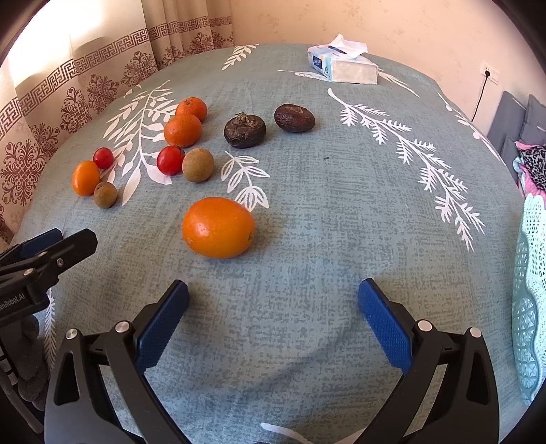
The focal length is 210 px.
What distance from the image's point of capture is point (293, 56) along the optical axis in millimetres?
361

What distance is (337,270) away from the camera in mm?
115

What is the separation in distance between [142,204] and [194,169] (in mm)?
58

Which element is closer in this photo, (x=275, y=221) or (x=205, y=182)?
(x=275, y=221)

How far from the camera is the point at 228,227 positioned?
10.7 centimetres

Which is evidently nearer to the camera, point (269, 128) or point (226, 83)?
point (269, 128)

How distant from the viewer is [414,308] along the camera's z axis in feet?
0.31

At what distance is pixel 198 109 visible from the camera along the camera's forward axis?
0.675 feet

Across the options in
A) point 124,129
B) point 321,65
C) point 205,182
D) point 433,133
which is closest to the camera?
point 205,182

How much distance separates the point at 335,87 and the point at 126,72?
0.59 meters

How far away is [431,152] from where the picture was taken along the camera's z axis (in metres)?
0.18

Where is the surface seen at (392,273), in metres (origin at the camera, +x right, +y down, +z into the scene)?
(0.074, 0.030, 0.110)

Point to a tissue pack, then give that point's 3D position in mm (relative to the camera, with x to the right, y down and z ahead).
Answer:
[345,63], at (120, -257, 248)

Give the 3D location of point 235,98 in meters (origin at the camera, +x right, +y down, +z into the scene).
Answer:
(-0.048, -0.174, 0.253)

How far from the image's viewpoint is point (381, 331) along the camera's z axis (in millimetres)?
75

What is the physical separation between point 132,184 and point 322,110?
0.23 m

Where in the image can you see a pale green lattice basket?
(531, 290)

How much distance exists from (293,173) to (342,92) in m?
0.20

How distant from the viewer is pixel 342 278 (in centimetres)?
11.2
